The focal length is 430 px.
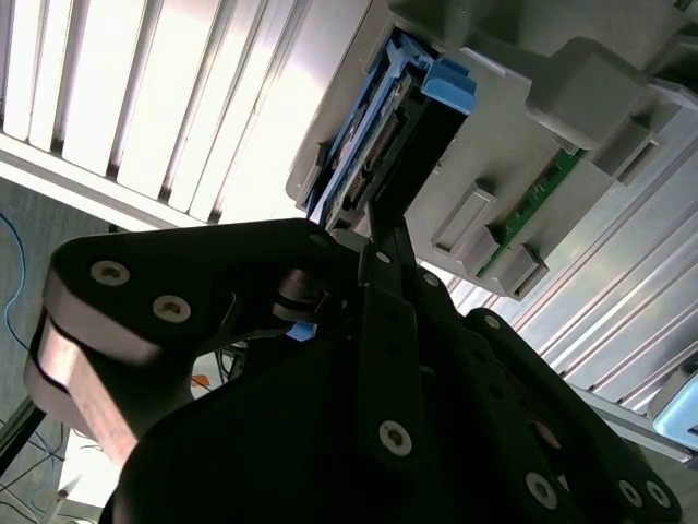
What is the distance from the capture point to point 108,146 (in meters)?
0.309

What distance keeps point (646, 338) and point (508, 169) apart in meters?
0.229

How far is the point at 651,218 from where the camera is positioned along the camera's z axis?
32.8 centimetres

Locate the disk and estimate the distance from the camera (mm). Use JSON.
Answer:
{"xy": [409, 143], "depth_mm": 145}

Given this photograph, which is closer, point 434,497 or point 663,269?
point 434,497

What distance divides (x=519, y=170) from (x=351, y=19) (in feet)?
0.494

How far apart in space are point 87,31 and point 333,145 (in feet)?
0.555

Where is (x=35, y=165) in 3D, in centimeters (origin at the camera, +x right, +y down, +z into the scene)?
(-23.5, -7.1, 32.0)

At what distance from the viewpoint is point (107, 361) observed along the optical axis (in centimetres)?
7.2

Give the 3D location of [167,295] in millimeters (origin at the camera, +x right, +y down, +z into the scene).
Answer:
(-32, 6, 77)

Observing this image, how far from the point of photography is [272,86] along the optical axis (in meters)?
0.284

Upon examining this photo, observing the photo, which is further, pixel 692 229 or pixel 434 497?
pixel 692 229

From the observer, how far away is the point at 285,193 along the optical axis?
12.80 inches

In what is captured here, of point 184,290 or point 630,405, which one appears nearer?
point 184,290

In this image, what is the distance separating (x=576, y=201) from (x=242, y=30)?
258mm

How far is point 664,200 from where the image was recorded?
32.0cm

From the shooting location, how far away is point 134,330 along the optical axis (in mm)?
68

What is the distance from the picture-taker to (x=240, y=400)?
2.68 inches
